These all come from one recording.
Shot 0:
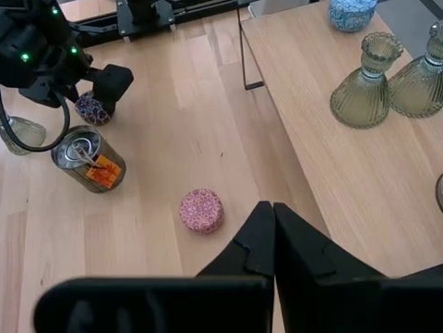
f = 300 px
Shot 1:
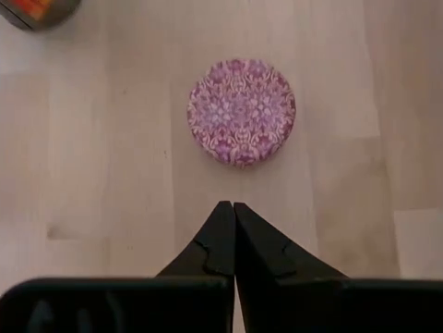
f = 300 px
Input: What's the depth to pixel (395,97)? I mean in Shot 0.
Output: 13.0 inches
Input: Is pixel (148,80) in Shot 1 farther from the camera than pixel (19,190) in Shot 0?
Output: no
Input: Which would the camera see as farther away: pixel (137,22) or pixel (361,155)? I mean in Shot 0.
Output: pixel (137,22)
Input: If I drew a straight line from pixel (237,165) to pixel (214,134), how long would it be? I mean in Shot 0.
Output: 3.0 inches
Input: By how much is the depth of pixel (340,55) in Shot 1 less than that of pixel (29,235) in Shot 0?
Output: 11.5 inches
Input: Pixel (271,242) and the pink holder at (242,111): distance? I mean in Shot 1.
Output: 4.3 inches
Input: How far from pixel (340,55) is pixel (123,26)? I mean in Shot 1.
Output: 6.3 inches
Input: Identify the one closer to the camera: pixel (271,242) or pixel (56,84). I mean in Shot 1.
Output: pixel (271,242)
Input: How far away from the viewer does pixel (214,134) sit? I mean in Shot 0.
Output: 21.2 inches
